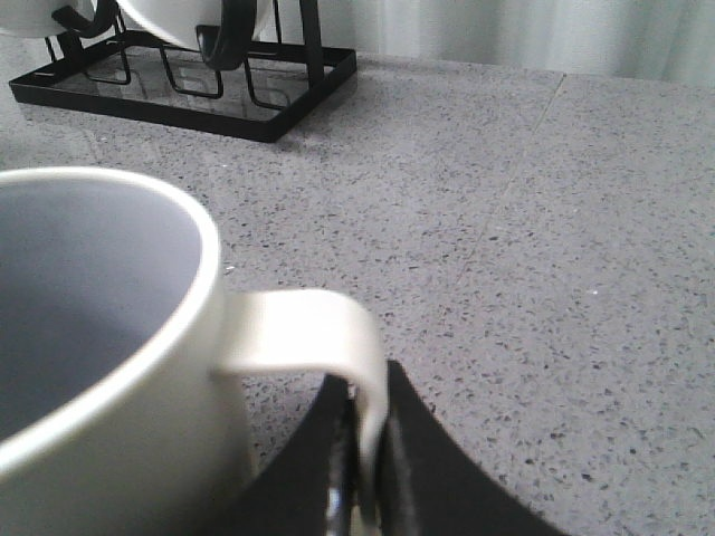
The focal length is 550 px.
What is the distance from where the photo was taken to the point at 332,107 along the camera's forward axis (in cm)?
37.9

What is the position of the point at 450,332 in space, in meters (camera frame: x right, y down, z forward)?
(0.033, 0.028, 0.201)

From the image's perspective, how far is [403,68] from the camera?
0.433 m

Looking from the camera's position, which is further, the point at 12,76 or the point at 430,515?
the point at 12,76

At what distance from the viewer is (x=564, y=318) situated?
203mm

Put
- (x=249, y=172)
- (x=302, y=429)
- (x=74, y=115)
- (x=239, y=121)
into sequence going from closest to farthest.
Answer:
(x=302, y=429) < (x=249, y=172) < (x=239, y=121) < (x=74, y=115)

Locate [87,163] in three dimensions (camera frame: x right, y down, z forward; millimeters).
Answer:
(-169, -57, 339)

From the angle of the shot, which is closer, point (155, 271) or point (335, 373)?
point (335, 373)

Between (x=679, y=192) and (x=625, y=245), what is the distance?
0.055 m

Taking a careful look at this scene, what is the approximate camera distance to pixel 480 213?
0.855 feet

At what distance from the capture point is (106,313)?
10.4 cm

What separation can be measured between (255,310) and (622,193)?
240 mm

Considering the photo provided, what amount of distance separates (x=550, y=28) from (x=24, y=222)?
1.330 ft

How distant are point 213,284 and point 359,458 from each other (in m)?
0.038

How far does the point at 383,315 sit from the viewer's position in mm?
211

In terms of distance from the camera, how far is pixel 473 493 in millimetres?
69

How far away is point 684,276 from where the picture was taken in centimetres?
21.6

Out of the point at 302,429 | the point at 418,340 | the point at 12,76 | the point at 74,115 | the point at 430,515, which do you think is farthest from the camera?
the point at 12,76

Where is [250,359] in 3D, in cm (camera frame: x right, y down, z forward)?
(-1.4, 1.3, 6.8)

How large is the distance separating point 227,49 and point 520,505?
28.9 centimetres

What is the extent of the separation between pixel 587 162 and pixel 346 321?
10.11 inches

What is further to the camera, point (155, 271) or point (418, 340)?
point (418, 340)

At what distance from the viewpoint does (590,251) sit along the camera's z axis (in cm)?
23.2
